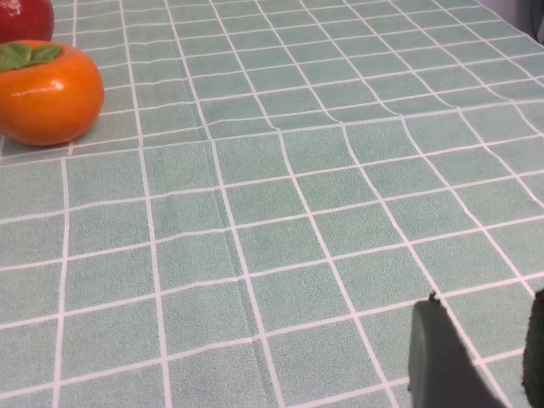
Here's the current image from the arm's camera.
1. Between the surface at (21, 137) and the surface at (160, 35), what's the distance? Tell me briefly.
Just about 0.209 m.
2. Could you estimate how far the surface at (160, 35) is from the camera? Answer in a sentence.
It's 0.514 m away.
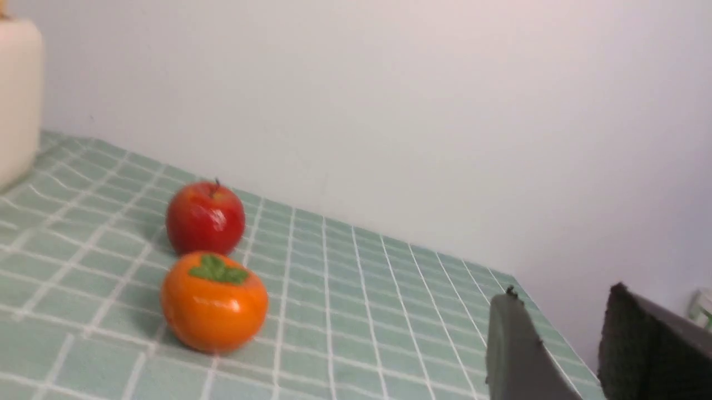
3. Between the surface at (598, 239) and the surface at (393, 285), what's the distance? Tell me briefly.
Just about 0.365 m.
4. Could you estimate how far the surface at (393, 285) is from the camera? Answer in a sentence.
It's 0.657 m away.
